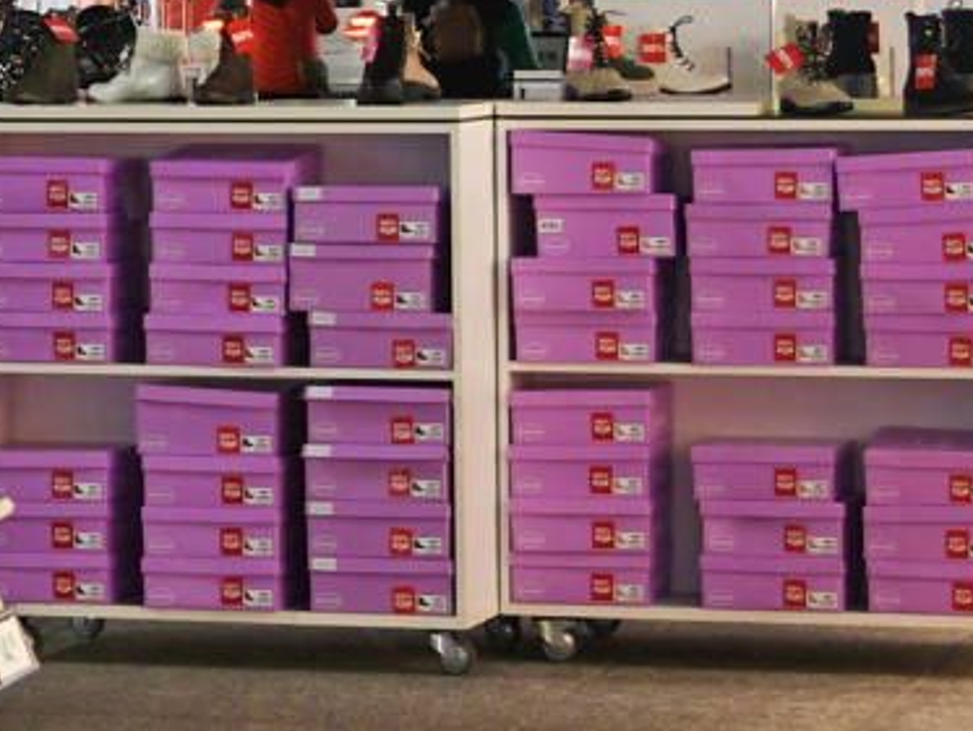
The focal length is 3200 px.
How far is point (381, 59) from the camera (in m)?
8.602
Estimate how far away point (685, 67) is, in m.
11.355
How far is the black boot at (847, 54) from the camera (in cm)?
1023.4
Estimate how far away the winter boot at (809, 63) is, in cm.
825.0
